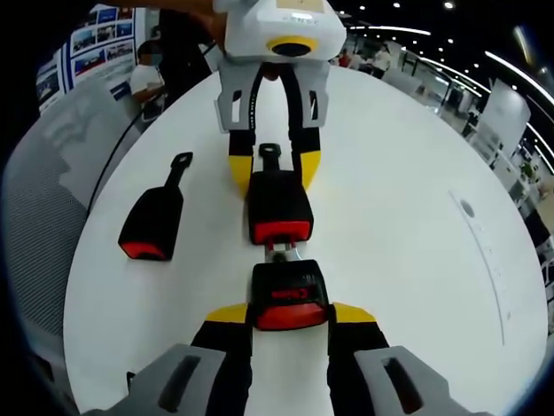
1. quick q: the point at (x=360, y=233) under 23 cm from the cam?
Yes.
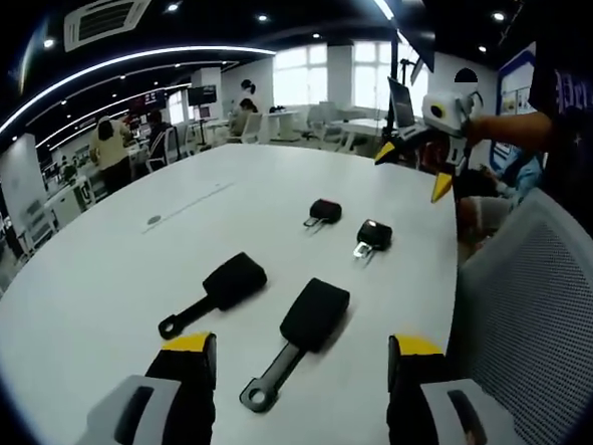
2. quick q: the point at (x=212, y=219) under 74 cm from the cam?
Yes.
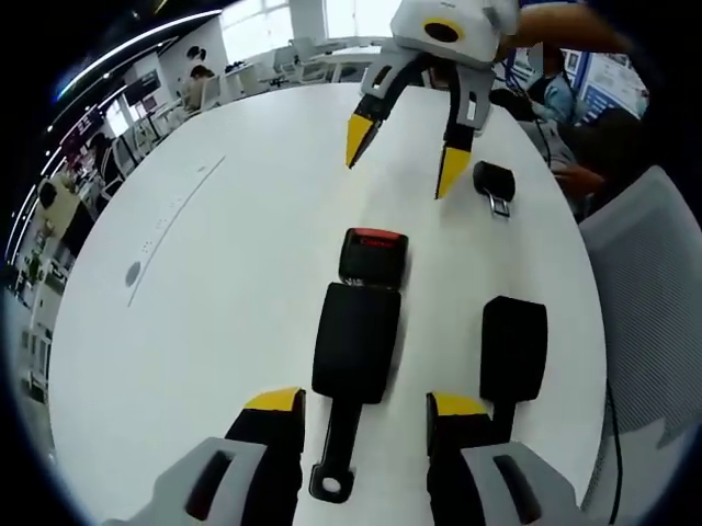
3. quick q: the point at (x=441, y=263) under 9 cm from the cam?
No.
